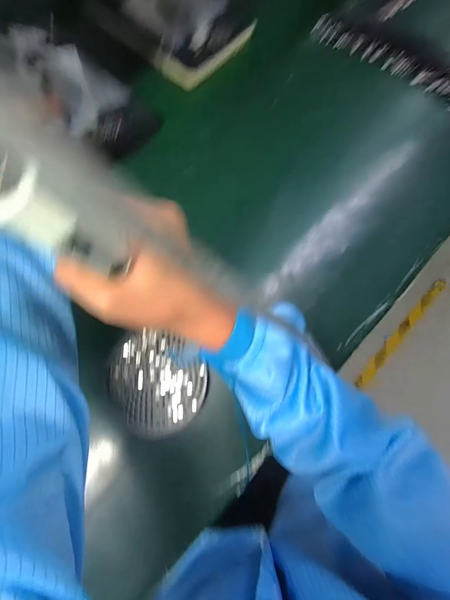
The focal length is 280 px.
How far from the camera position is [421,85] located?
43.6 centimetres

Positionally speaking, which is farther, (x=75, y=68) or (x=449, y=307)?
(x=449, y=307)

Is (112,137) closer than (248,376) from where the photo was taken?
No

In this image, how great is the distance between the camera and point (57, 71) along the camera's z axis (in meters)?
0.40

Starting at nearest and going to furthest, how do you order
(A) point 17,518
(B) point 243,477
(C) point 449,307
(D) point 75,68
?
(A) point 17,518
(B) point 243,477
(D) point 75,68
(C) point 449,307

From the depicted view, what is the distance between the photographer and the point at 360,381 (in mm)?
1045

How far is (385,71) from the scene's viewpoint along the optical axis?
452 millimetres

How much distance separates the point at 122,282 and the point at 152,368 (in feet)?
0.59

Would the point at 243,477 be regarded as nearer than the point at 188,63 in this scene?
Yes

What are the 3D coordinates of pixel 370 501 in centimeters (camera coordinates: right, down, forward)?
(12.5, 17.3, 24.3)

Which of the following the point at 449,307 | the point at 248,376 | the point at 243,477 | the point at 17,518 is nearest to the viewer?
the point at 17,518

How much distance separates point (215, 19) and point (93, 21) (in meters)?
0.19

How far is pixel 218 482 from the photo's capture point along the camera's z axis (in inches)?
13.77

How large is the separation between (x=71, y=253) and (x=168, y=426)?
0.24m

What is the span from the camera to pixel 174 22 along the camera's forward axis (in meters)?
0.44

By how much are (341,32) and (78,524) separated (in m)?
0.68

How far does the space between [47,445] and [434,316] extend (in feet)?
4.81

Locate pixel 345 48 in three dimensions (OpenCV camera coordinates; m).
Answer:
(0.195, -0.406, 0.458)

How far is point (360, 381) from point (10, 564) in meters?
1.11

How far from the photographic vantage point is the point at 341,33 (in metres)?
0.45

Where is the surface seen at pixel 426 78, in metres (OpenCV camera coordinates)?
(0.304, -0.334, 0.428)

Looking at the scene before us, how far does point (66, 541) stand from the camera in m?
0.16

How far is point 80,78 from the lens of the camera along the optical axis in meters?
0.41
